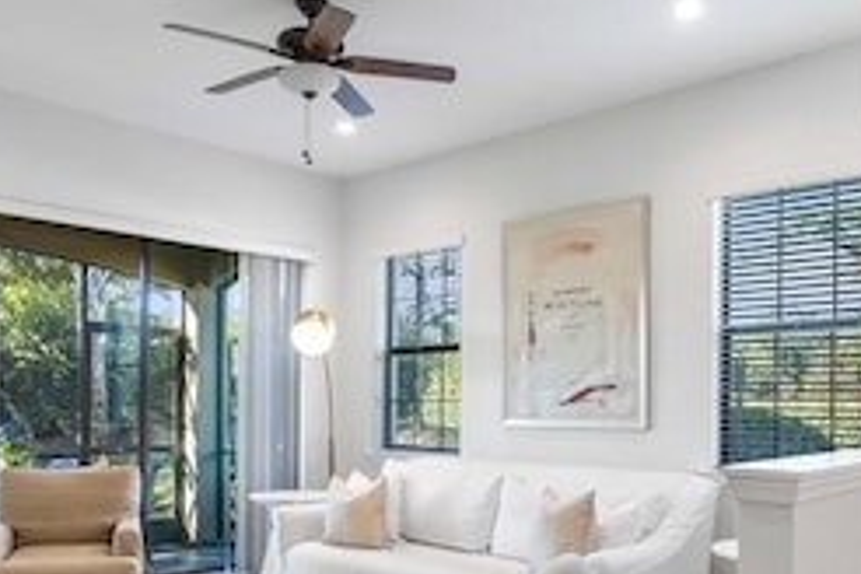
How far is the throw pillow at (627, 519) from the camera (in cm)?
425.4
